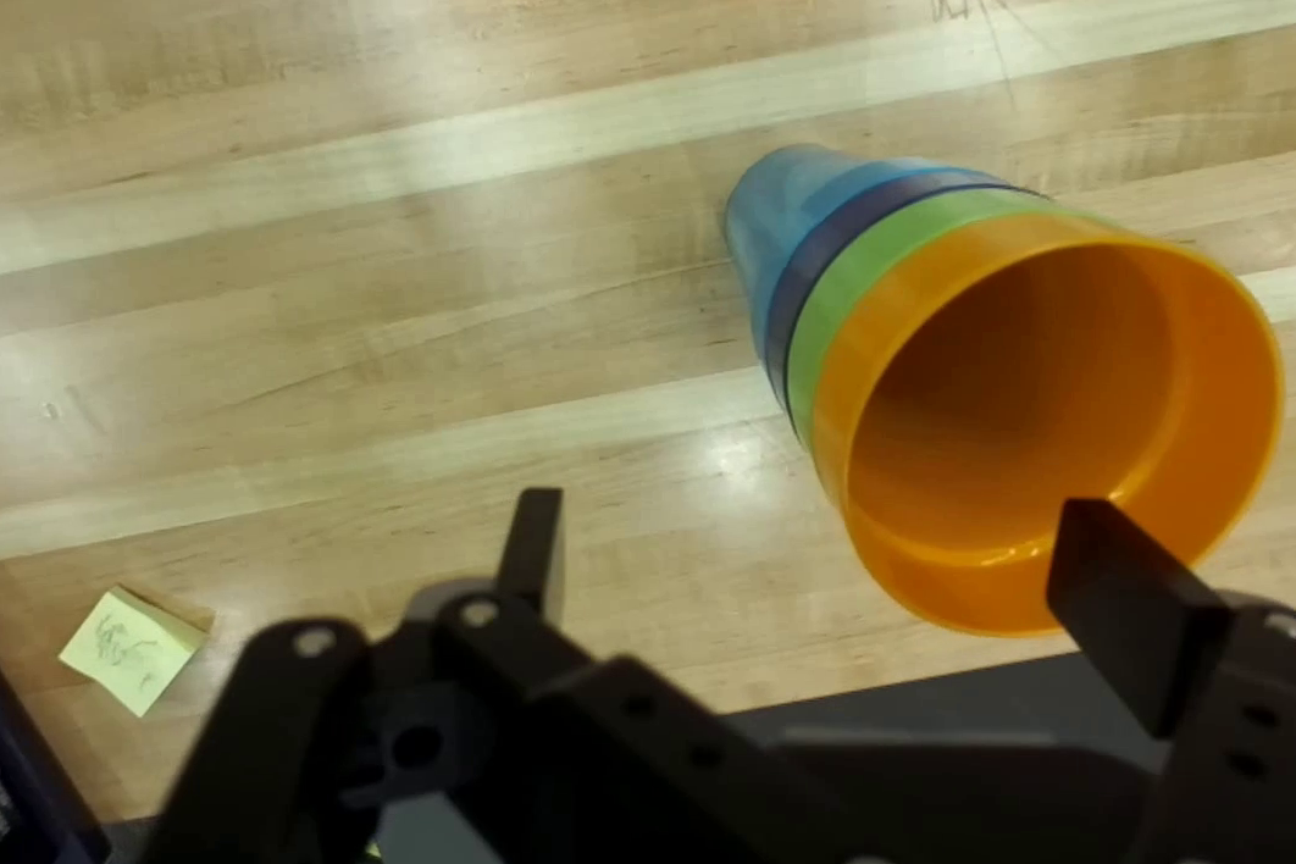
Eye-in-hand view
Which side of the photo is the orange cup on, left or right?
right
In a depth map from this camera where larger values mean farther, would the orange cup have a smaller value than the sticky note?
yes
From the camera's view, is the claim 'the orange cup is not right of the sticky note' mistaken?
yes
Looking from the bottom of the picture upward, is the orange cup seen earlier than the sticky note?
no
